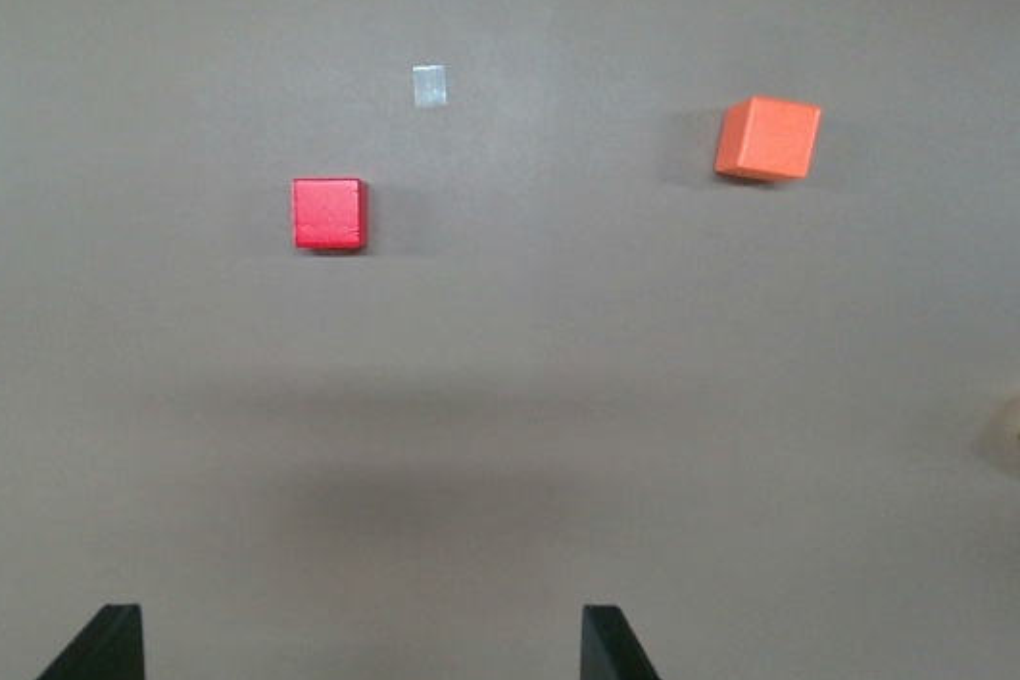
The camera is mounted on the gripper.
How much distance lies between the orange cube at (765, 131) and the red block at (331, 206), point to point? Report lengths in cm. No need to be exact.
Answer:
31cm
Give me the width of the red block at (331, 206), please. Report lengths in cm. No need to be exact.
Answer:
5cm
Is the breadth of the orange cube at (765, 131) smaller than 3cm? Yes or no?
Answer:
no
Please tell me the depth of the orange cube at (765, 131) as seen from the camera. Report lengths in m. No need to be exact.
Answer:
0.51m
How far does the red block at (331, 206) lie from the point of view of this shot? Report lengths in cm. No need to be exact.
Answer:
53cm
